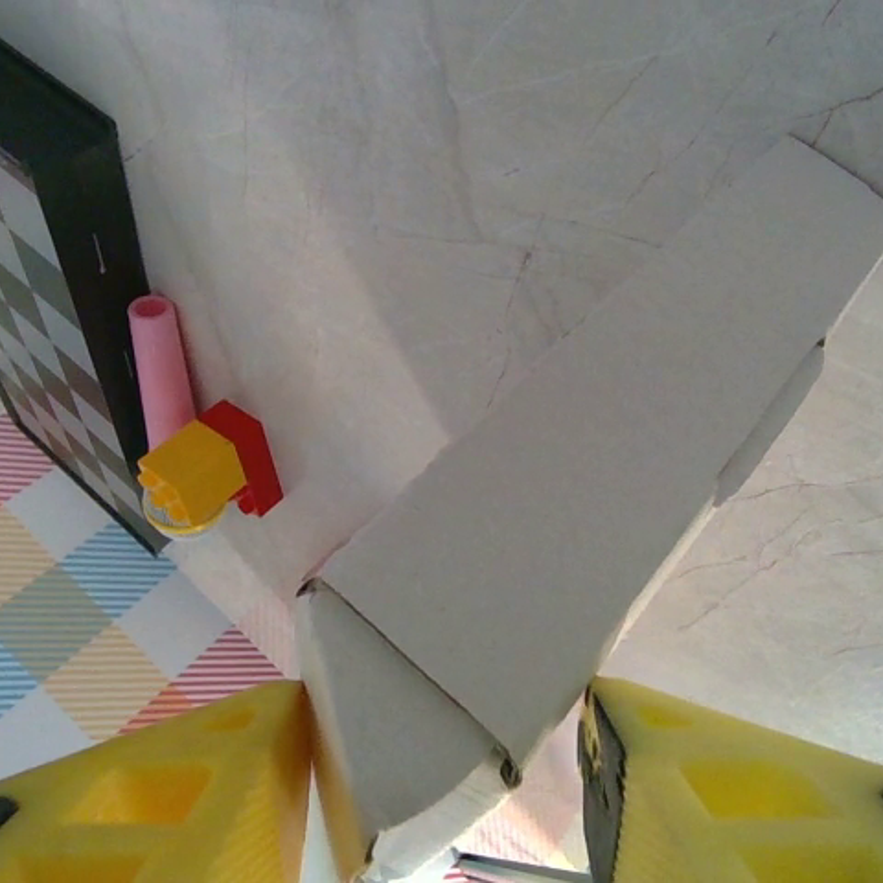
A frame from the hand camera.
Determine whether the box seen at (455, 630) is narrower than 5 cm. yep
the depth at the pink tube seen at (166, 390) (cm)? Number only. 38.6
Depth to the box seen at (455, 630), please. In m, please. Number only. 0.085
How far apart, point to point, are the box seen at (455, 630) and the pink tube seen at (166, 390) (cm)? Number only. 33.8
